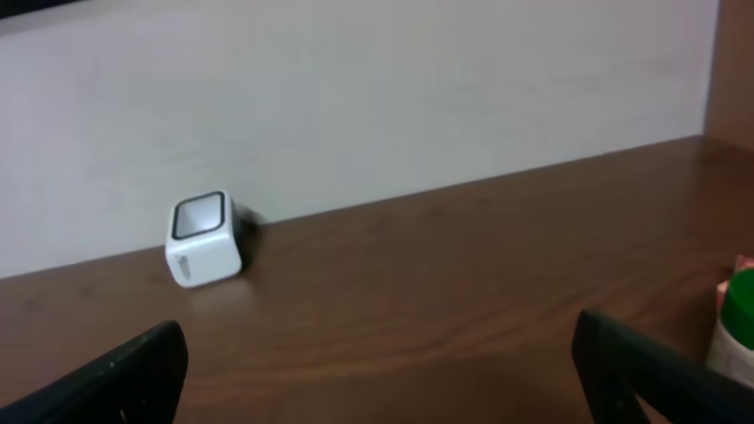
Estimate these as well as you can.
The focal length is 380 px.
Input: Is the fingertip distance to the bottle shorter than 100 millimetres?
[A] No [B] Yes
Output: [A]
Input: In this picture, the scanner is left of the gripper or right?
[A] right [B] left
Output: [B]
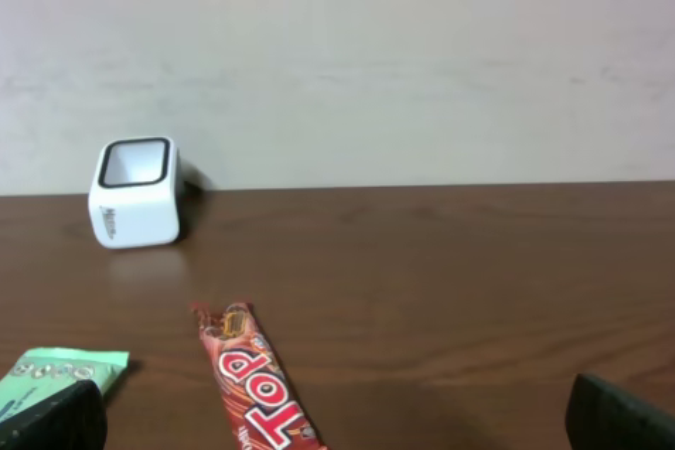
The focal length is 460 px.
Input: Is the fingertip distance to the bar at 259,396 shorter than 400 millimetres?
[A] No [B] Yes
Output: [B]
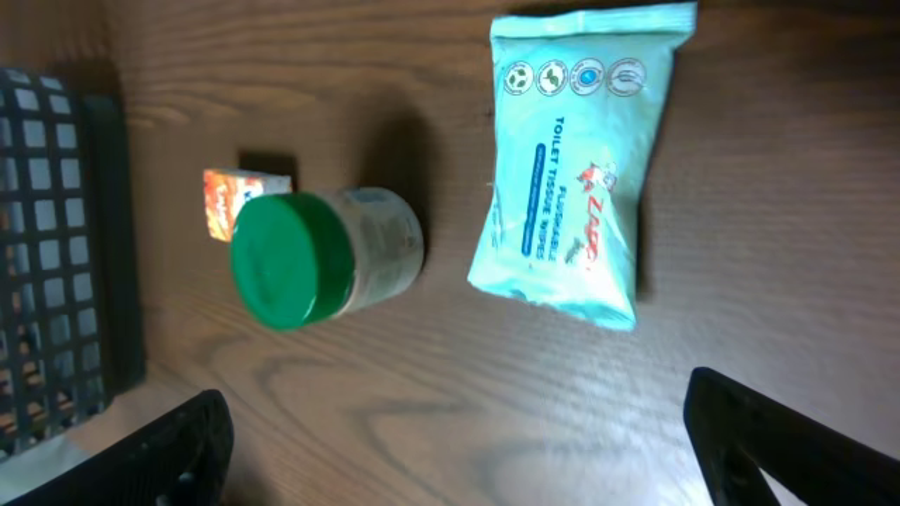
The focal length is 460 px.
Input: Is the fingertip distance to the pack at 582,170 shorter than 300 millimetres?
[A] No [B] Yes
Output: [B]
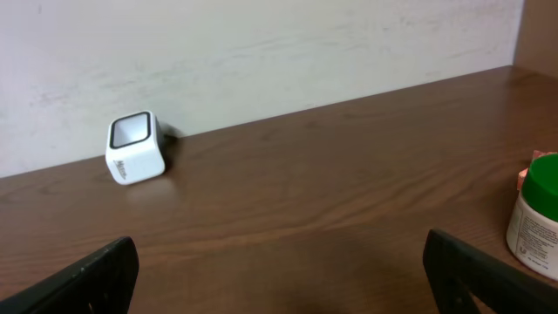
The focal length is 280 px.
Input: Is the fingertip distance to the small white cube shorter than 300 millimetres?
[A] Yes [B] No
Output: [B]
